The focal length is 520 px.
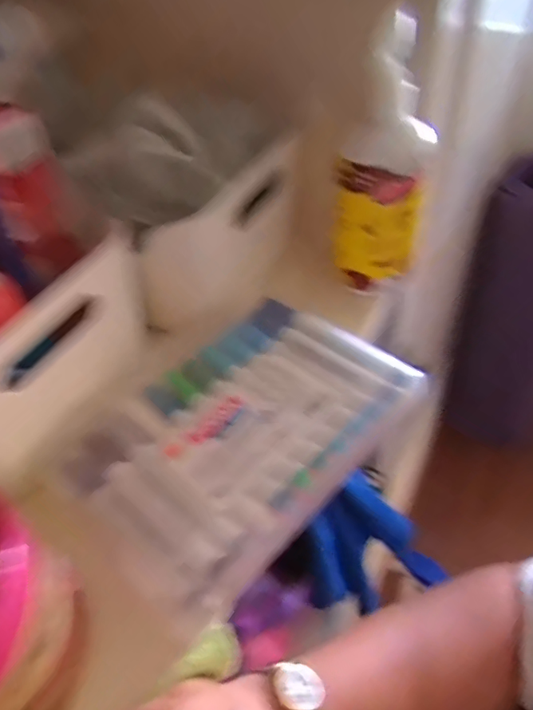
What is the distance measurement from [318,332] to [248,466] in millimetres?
104

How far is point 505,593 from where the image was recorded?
34.6 cm

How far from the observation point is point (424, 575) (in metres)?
0.738

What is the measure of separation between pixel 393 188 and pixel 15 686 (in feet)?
1.020

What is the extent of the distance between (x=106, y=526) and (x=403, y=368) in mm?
184

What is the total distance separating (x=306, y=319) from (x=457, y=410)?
137.9 centimetres

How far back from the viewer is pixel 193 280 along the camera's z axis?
33.1 centimetres

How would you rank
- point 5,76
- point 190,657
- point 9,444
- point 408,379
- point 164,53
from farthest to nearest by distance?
point 164,53 → point 5,76 → point 408,379 → point 9,444 → point 190,657

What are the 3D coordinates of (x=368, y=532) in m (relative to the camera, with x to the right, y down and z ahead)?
(0.096, 0.168, 0.491)

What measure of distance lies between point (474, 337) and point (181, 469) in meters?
1.313

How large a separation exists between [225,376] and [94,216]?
125 mm

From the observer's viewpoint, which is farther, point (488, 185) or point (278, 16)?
point (488, 185)

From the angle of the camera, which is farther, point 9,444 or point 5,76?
point 5,76

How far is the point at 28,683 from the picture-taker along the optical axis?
191 mm

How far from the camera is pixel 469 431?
63.43 inches

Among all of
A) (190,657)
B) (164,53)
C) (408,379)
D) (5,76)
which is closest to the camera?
(190,657)

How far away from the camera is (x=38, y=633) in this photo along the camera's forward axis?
0.200 metres

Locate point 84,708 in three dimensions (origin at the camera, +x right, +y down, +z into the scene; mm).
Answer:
(-79, 153, 225)

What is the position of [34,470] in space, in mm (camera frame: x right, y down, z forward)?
(-123, 61, 275)

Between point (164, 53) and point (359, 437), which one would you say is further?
point (164, 53)

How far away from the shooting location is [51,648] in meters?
0.201

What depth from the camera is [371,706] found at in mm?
278

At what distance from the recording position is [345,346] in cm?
31.9
